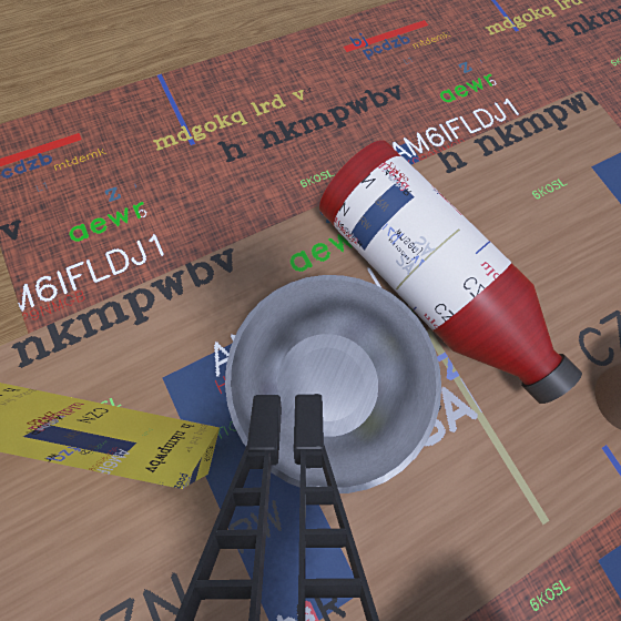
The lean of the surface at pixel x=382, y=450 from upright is 35 deg.
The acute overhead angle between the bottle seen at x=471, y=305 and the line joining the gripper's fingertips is 50 deg.
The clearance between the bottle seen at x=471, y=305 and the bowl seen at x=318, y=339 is 9 millimetres.
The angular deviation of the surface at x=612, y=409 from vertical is 9 deg.
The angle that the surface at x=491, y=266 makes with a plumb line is 80 deg.
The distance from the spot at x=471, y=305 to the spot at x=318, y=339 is 96 millimetres.
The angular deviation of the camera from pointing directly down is 17 deg.
